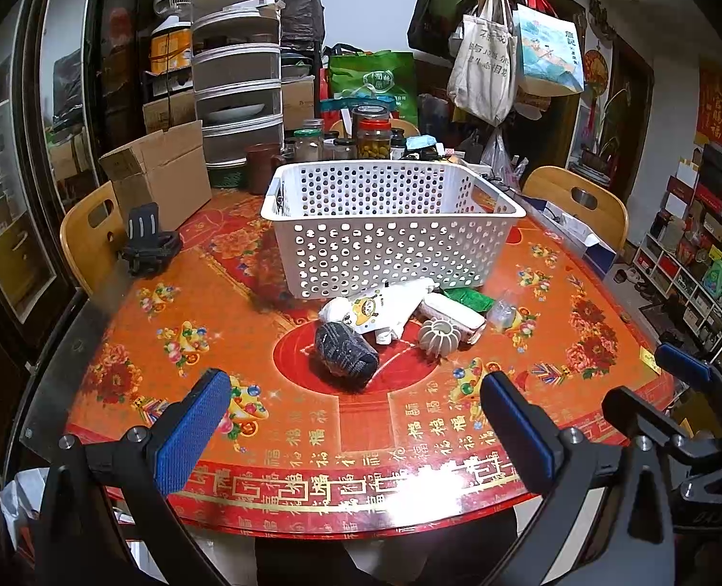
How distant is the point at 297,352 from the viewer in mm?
309

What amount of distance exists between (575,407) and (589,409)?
0.023 meters

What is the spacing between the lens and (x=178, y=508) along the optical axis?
0.162 m

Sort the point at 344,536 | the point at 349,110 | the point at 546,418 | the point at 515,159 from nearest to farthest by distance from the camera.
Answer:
the point at 546,418 → the point at 344,536 → the point at 515,159 → the point at 349,110

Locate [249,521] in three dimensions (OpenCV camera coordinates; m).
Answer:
(-0.087, 0.181, 0.169)

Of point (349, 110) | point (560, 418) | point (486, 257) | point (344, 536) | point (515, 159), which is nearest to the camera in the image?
point (344, 536)

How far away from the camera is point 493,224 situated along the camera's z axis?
1.020 ft

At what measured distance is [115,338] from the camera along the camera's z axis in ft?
0.963

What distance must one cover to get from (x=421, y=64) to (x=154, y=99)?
126.3 cm

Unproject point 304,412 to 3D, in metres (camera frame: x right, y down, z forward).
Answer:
(-0.052, 0.111, 0.255)

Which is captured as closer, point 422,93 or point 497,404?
point 497,404

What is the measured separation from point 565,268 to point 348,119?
0.999 m

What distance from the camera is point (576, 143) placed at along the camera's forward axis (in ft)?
5.352

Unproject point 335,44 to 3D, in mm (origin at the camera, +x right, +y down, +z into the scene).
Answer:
(-117, -1215, 1062)

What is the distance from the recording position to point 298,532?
16.8cm

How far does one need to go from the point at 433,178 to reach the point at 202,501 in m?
0.539

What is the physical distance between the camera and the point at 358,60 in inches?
37.58

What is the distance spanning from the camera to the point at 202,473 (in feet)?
0.637

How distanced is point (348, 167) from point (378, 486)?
17.12 inches

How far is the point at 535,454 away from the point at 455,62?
111.1 centimetres

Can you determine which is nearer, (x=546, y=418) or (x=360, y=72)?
(x=546, y=418)

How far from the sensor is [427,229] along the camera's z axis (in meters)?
0.299
